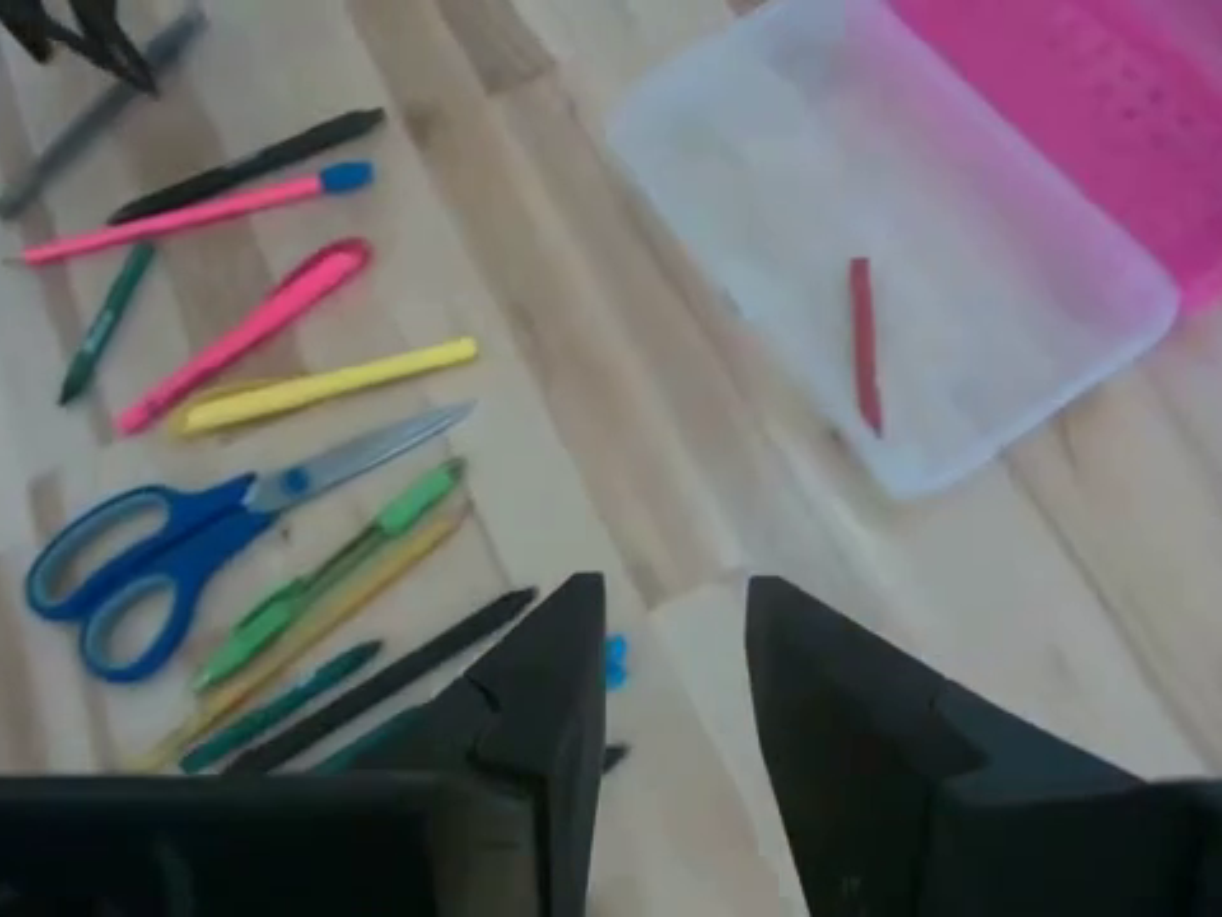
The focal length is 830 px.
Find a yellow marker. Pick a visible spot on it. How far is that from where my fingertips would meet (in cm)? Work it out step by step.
Where the fingertips would meet: pixel (678, 607), depth ≈ 10.9 cm
Yellow marker: pixel (243, 403), depth ≈ 35.9 cm
Forward = object depth − fingertip depth = 35.9 − 10.9 = 25.0 cm
Right of the fingertips ≈ -16.4 cm
Down from the fingertips ≈ -4.5 cm
Total distance = √(forward² + right² + down²) = √(25.0² + (-16.4)² + (-4.5)²) = 30.2 cm
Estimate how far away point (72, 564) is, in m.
0.350
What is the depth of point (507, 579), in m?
0.336
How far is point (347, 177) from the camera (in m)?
0.395
